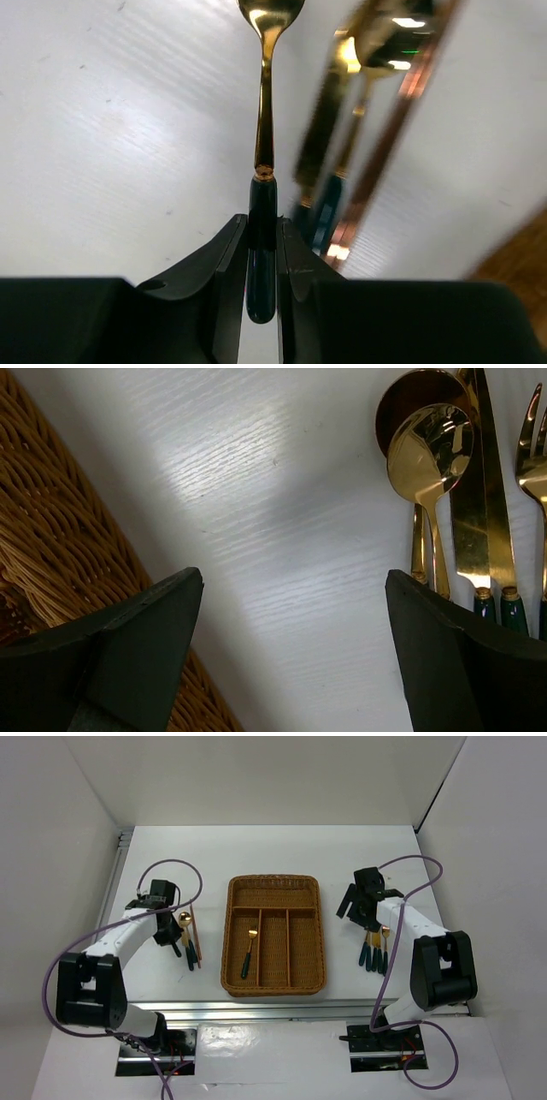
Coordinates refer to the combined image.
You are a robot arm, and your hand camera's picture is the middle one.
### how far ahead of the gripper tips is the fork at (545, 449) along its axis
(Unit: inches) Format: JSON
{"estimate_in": 2}

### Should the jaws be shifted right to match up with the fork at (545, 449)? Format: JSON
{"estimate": true}

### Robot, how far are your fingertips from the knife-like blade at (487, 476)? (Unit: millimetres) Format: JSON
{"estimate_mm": 101}

